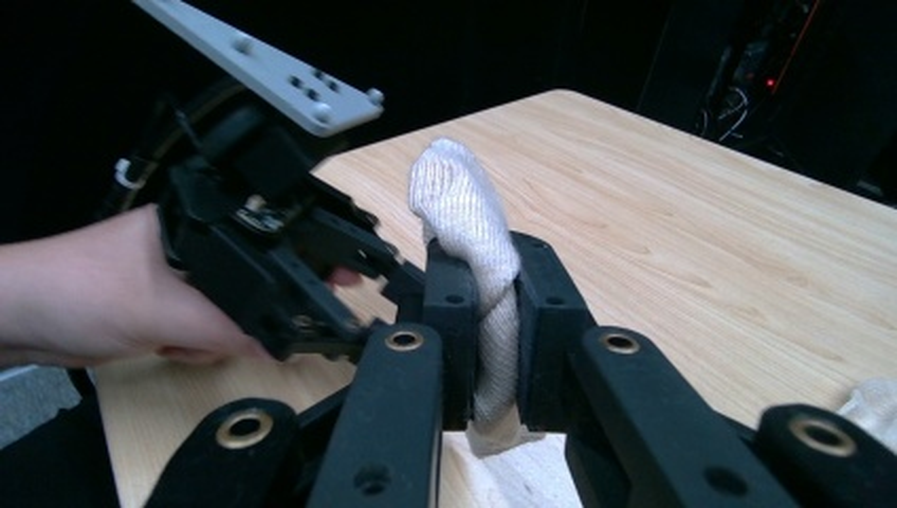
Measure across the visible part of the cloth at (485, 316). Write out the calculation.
Actual span ≈ 7.1 cm
Opposite edges: (441, 138), (517, 442)
Span in pixels = √((517 - 441)² + (442 - 138)²) = 313 px
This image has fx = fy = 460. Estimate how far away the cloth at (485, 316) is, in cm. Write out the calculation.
Distance = focal length · actual span / span in pixels = 460 · 7.1 / 313 = 10.4 cm
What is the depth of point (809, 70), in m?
1.49
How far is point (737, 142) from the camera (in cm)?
165.6
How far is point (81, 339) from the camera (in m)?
0.19
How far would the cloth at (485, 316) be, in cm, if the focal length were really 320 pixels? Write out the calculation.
Distance = focal length · actual span / span in pixels = 320 · 7.1 / 313 = 7.3 cm
